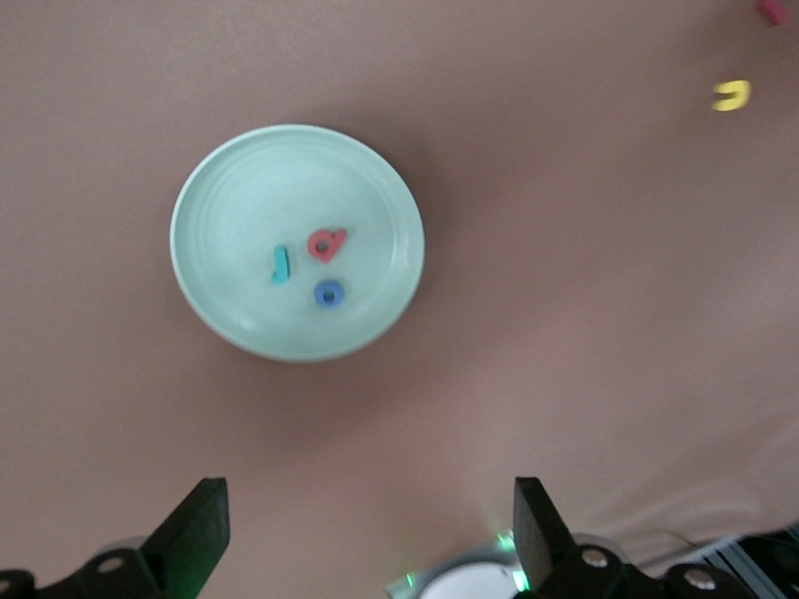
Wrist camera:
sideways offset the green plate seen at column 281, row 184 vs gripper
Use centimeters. That's 8.6 cm to the left.
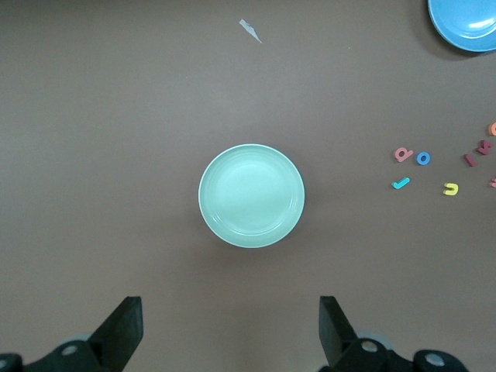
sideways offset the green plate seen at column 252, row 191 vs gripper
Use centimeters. That's 1.3 cm to the right.
